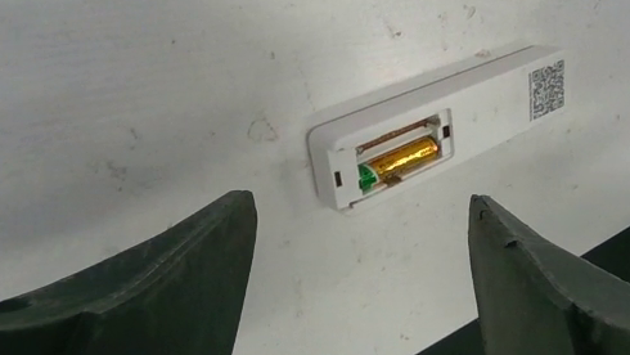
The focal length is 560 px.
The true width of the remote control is 1.8 inches.
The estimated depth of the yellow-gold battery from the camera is 9.3 inches.
